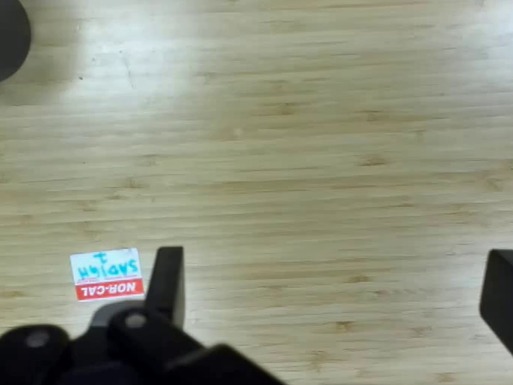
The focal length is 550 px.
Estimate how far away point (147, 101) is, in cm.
38.5
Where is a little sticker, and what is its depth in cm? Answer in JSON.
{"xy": [108, 277], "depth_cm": 41.4}
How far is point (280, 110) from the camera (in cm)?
38.9
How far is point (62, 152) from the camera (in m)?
0.392
